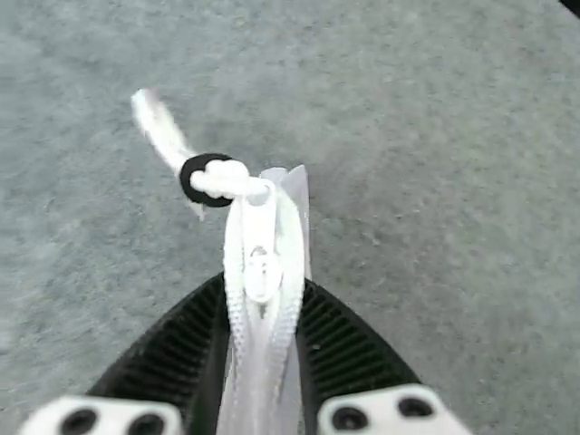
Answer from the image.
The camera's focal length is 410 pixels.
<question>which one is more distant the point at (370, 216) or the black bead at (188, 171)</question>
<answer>The point at (370, 216).</answer>
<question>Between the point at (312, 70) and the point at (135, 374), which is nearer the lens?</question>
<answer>The point at (135, 374).</answer>
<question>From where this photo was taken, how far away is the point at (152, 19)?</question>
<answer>About 0.295 meters.</answer>
